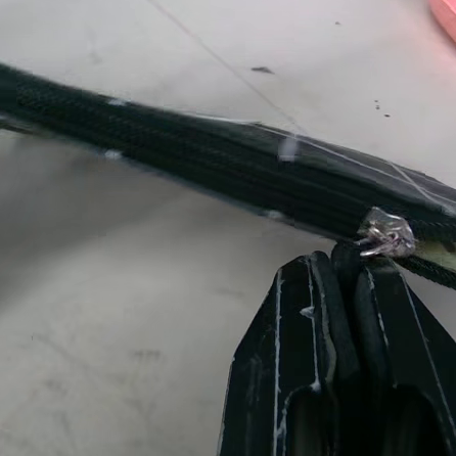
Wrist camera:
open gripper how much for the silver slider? about 0.011 m
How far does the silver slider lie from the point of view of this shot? about 0.084 m
